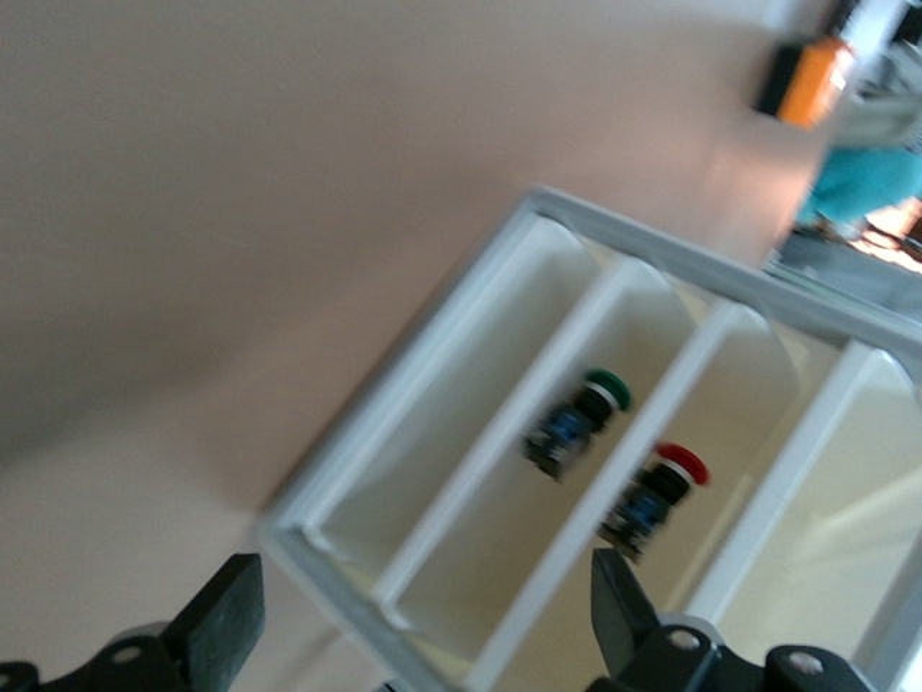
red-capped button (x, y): column 660, row 486
